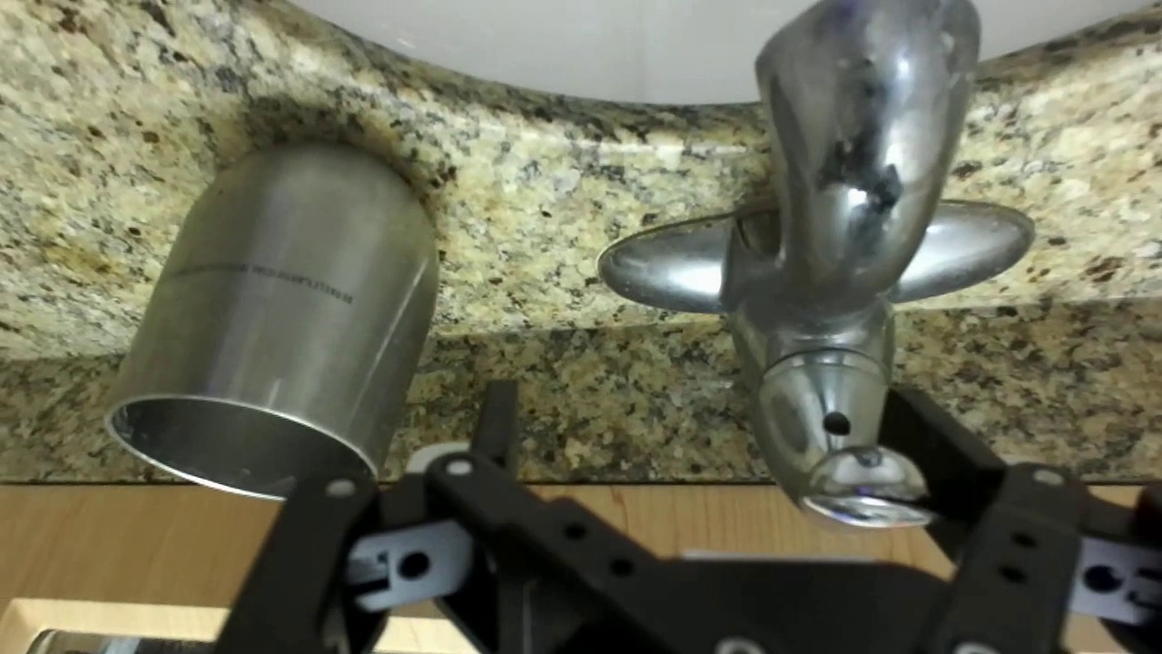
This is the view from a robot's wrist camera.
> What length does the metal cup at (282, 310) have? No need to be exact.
Roughly 125 mm
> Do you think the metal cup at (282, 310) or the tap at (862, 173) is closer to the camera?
The tap
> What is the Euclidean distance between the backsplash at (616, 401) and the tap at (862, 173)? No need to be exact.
Roughly 177 mm
